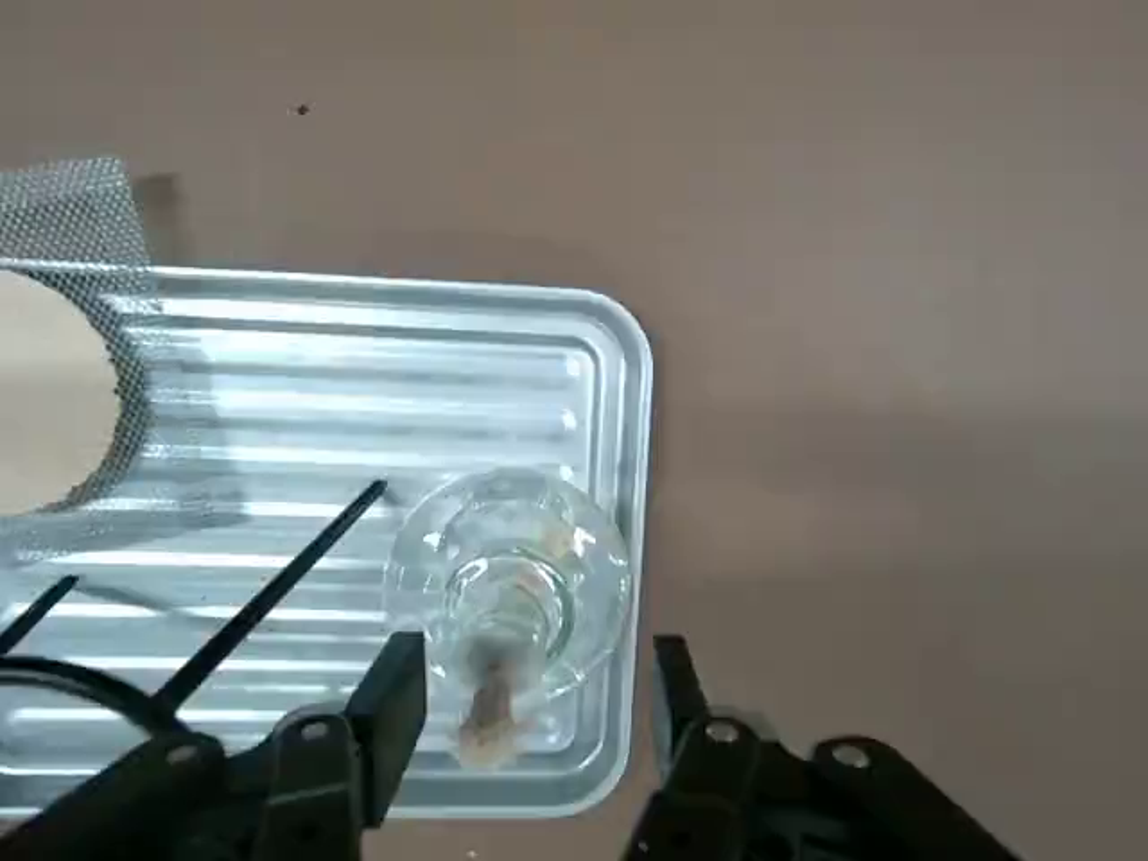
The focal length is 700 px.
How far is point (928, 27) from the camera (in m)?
0.250
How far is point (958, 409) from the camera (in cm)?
27.0
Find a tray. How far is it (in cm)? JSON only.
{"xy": [300, 386], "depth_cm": 24.9}
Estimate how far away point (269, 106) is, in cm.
23.9
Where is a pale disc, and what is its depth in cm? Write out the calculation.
Pixel: (58, 375)
Endpoints: (60, 295), (60, 499)
Apparent size = 499 − 295 = 204 px
Physical size ≈ 6.9 cm
Distance = focal length × physical size / apparent size = 700 × 6.9 / 204 = 23.7 cm
